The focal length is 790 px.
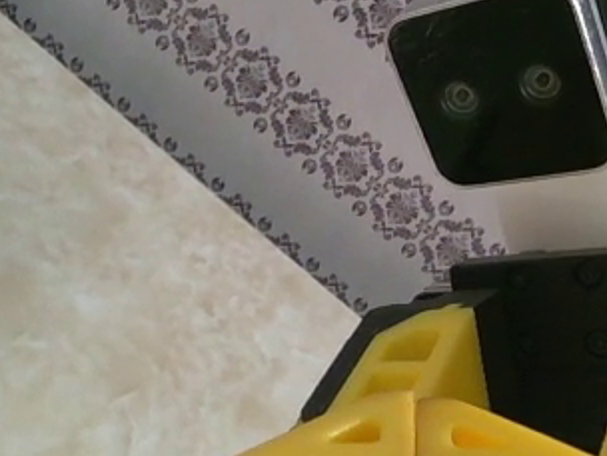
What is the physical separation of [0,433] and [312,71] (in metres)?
0.385

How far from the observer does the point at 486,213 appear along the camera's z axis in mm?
682

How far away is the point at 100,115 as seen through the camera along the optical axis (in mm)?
689

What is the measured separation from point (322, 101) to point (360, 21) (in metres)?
0.082

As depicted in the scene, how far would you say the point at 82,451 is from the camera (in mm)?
464

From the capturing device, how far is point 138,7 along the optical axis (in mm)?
734

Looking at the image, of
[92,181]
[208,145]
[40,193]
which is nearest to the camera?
[40,193]

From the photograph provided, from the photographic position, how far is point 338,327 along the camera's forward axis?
0.664 metres

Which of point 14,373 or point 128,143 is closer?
point 14,373

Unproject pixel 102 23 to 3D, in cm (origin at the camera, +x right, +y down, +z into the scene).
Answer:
(-18.7, -19.4, 75.5)

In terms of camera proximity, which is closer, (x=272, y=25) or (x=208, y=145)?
(x=272, y=25)

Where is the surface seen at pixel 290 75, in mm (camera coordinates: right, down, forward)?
(-11, -137, 703)

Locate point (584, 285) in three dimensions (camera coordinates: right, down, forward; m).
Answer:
(0.058, 0.012, 0.159)

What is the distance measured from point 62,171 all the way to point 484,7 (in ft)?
1.685

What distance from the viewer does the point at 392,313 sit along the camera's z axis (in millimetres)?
166

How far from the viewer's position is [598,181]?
16.2 cm

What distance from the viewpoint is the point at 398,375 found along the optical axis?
142 millimetres

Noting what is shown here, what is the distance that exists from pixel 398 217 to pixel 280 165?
12.0cm

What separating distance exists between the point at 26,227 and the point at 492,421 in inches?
20.28

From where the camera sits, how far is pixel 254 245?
67.9 centimetres

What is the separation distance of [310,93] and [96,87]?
221mm

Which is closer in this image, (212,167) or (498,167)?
(498,167)

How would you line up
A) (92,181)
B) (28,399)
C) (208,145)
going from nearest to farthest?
(28,399) < (92,181) < (208,145)
